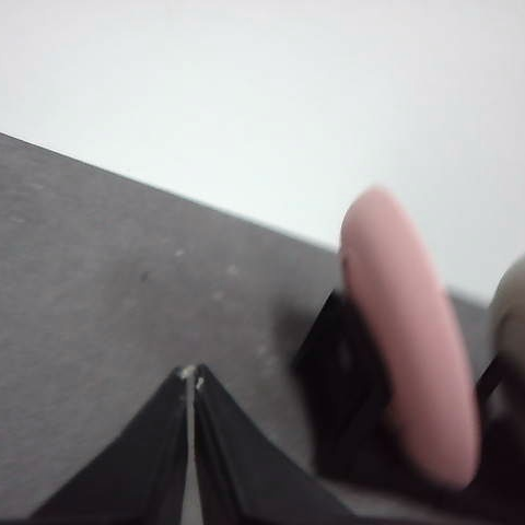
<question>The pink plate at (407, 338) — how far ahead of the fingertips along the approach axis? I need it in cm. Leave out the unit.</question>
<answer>14.0</answer>
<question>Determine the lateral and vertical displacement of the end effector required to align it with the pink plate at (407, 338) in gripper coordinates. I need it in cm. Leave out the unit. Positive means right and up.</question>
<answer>[11.9, -6.5]</answer>
